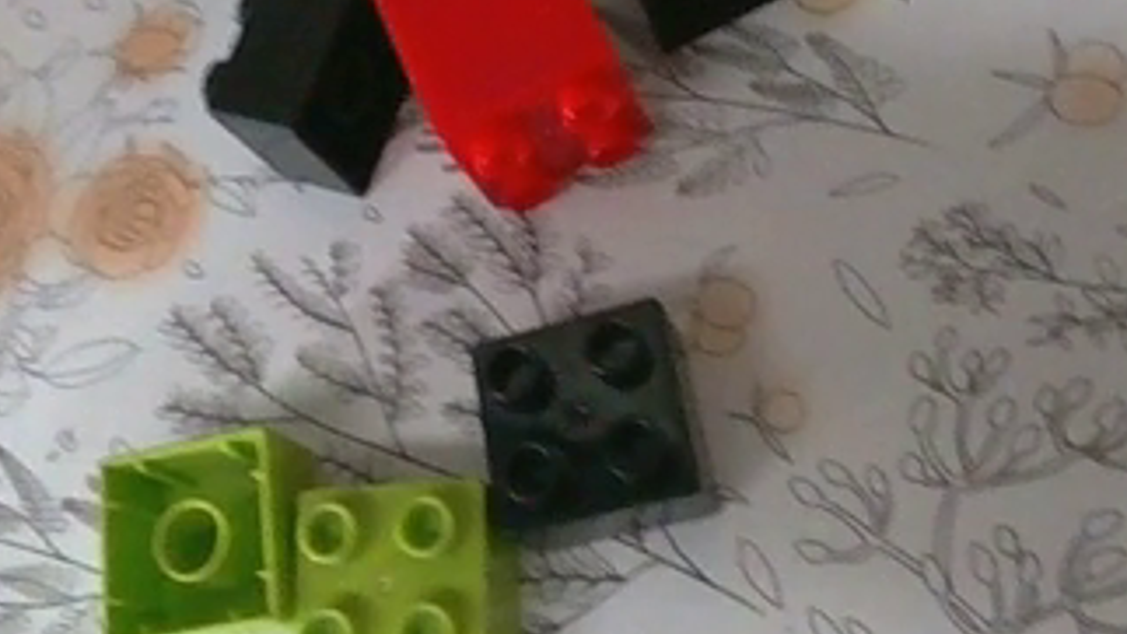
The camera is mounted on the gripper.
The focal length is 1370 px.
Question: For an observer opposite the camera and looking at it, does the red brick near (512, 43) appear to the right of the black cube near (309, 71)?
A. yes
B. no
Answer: B

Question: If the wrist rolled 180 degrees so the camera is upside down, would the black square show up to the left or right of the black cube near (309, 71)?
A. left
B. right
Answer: A

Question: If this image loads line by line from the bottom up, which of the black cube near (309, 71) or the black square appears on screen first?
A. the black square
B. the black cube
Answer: A

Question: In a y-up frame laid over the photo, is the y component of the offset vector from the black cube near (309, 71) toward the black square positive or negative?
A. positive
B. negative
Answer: B

